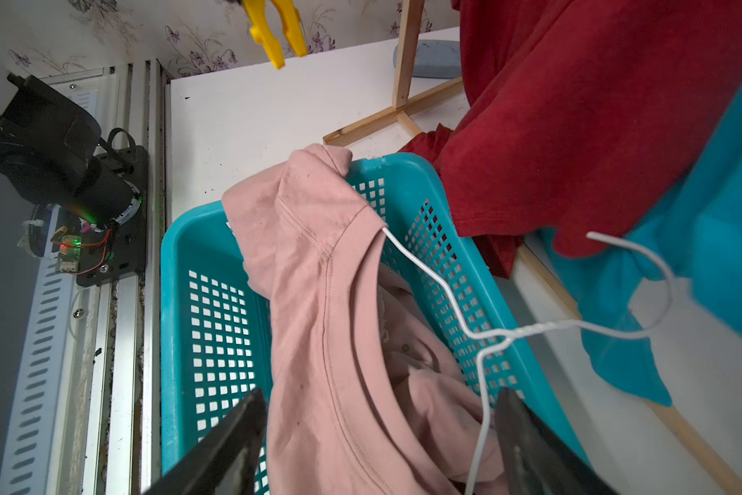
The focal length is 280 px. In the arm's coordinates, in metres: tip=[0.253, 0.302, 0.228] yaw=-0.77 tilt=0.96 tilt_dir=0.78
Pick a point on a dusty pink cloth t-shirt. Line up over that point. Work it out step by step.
Dusty pink cloth t-shirt: at (375, 418)
Going straight down, the gripper lands at: (372, 406)
Error right in the picture ≈ 0.002 m
Error up in the picture ≈ -0.006 m
Picture right, in the arm's axes = (cos(yaw), sin(yaw)) = (cos(-0.77), sin(-0.77)) = (0.718, -0.696)
Picture up, in the arm's axes = (-sin(yaw), cos(yaw)) = (0.696, 0.718)
Move = error right × picture right + error up × picture up = 0.002 × (0.718, -0.696) + (-0.006) × (0.696, 0.718) = (-0.003, -0.006) m
Goal = tip + move = (0.253, 0.302) + (-0.003, -0.006) = (0.250, 0.296) m
Length of the move = √((-0.003)² + (-0.006)²) = 0.007 m
Lined up before moving (within 0.02 m)? 0.007 < 0.02, so yes
